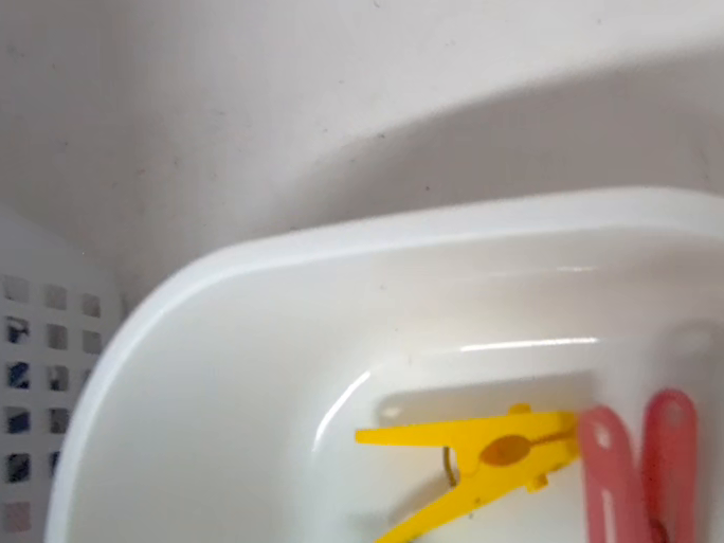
farther from viewpoint the spot at (266, 417) vs the spot at (149, 393): the spot at (266, 417)
the white tray at (173, 362) depth estimate: 15.4 cm
which farther the spot at (49, 272) vs the spot at (86, 506): the spot at (49, 272)
depth of the spot at (499, 476): 16.1 cm
